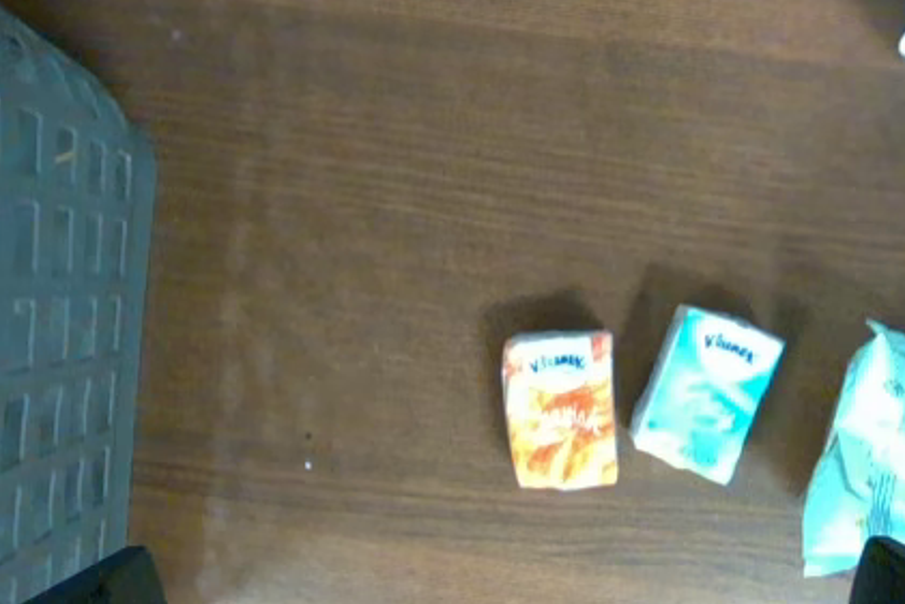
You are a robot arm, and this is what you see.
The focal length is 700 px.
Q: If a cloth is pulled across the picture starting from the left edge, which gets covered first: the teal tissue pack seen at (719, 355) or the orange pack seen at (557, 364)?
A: the orange pack
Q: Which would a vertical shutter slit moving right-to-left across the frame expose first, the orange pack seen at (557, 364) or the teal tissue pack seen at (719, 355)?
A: the teal tissue pack
